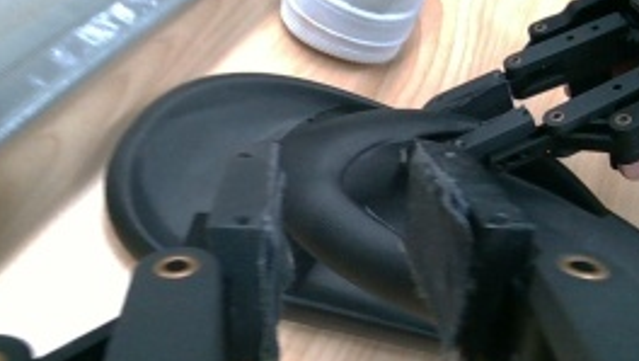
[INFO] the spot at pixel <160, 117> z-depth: 23.1 cm
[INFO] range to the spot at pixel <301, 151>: 19.6 cm
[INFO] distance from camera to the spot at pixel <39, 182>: 22.0 cm
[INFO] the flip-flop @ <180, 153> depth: 22.8 cm
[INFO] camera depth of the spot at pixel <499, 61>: 36.7 cm
